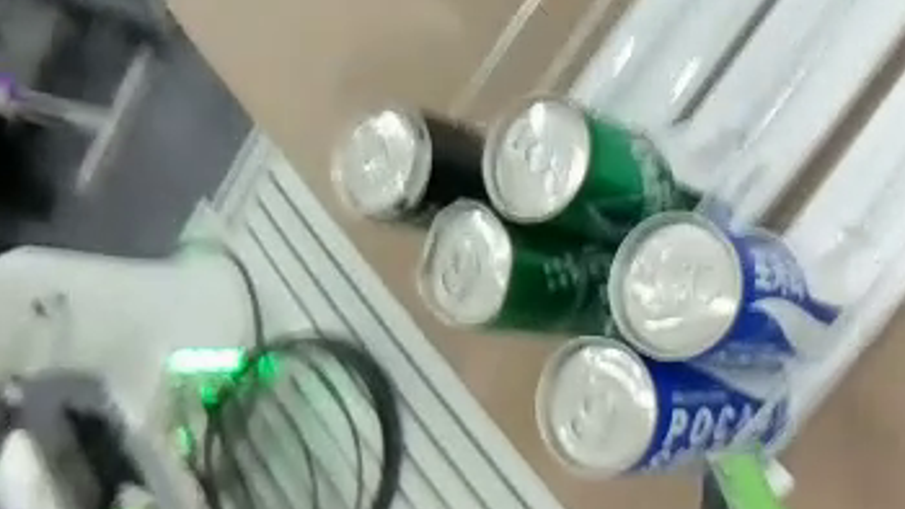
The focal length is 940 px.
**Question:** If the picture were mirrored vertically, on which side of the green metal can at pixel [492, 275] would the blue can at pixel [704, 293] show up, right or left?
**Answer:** Right

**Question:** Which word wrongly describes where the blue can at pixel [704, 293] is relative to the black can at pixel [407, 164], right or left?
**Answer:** Left

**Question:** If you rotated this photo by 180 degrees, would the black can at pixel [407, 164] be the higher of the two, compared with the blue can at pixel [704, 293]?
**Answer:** No

